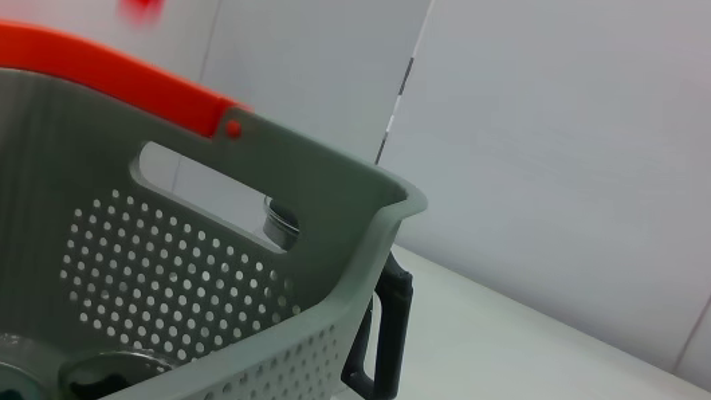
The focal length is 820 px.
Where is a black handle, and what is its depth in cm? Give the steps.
Position in the image: (395, 290)
Endpoints: (363, 398), (411, 275)
Size in pixels = √((411 − 363)² + (398 − 275)²) = 132 px
Real size ≈ 9.0 cm
Depth = focal length × real size ÷ size in pixels = 820 × 9.0 ÷ 132 = 55.9 cm
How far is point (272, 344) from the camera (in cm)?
27.1
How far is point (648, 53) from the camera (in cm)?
84.3
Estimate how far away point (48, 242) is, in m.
0.487
